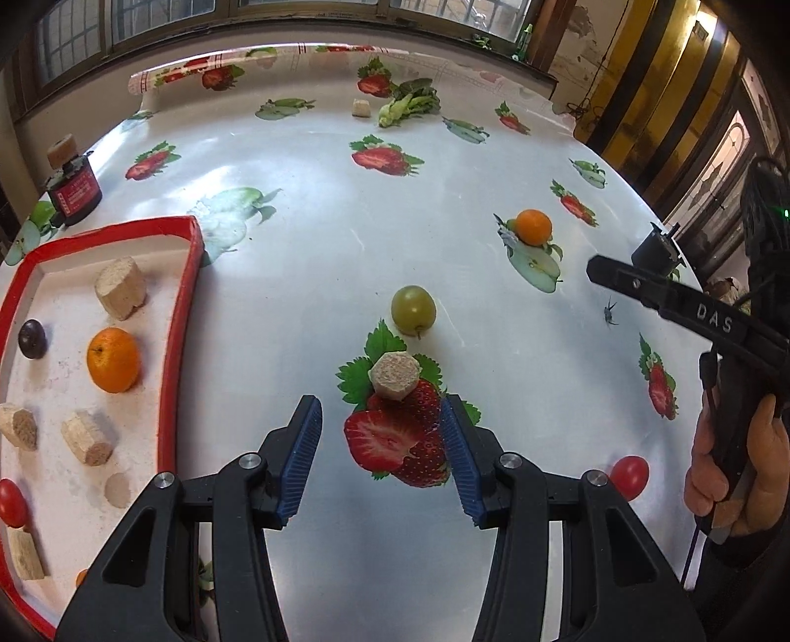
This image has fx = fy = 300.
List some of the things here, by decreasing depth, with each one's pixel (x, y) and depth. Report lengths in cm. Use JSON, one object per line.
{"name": "green leafy vegetable", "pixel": [417, 97], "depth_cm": 36.0}
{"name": "orange fruit", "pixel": [533, 227], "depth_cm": 23.5}
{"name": "green leafy vegetable", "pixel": [381, 341], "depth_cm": 17.6}
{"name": "green leafy vegetable", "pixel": [430, 370], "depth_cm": 17.2}
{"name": "green grape", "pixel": [414, 310], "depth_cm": 16.6}
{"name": "green leafy vegetable", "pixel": [356, 385], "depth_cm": 16.0}

